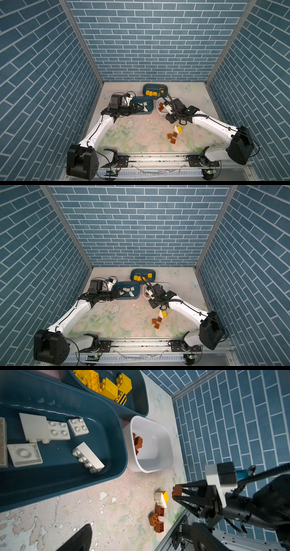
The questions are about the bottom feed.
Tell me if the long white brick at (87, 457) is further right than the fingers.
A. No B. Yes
A

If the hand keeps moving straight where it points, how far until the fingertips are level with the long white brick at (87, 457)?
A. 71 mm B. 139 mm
B

